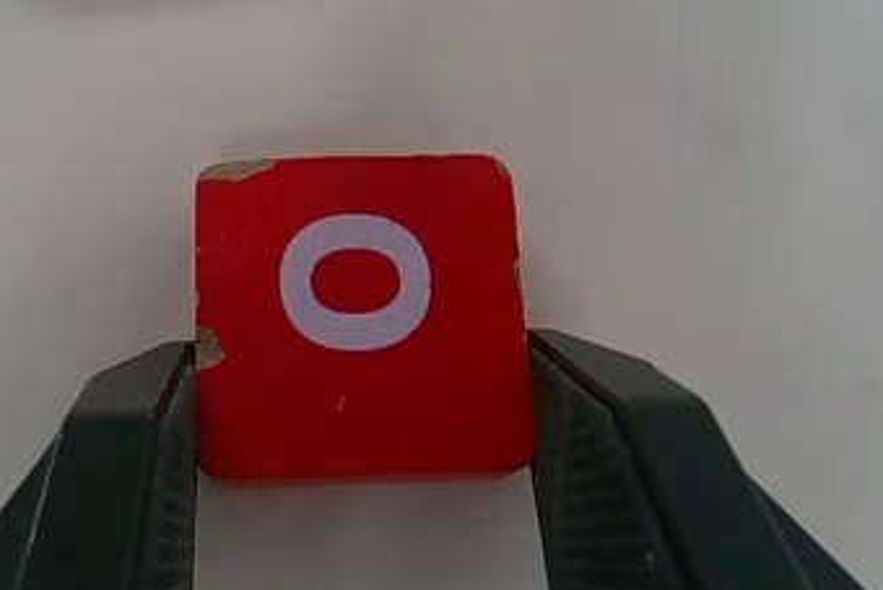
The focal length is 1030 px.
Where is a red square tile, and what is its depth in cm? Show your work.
Position in the image: (357, 318)
Edge pixels: (197, 322), (524, 314)
Size in the image = √((524 - 197)² + (322 - 314)²) = 327 px
True size ≈ 3.1 cm
Depth = focal length · true size / size in the image = 1030 · 3.1 / 327 = 9.8 cm
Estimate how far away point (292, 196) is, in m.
0.100
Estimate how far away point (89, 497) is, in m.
0.070
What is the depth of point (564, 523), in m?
0.085
